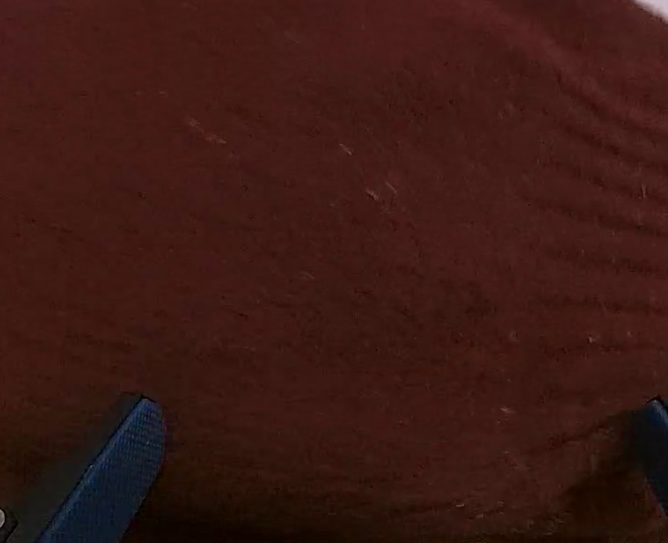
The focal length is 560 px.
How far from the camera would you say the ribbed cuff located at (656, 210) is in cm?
Approximately 13.7 cm
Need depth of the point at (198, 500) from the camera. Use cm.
Approximately 11.2 cm
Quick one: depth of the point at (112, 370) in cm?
Approximately 12.5 cm
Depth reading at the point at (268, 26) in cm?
Approximately 16.7 cm
